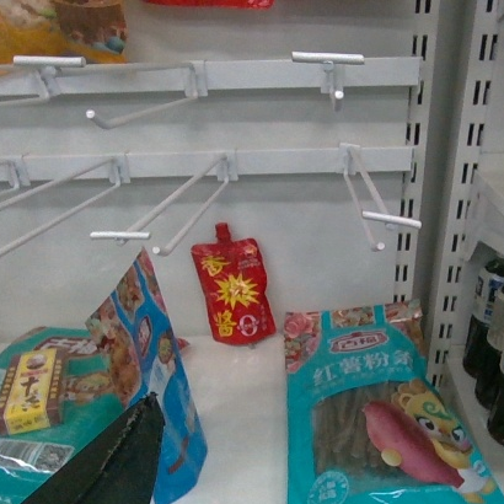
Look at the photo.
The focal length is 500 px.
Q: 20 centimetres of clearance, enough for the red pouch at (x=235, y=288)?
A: Yes
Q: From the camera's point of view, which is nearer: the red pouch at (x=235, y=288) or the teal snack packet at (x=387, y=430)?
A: The teal snack packet
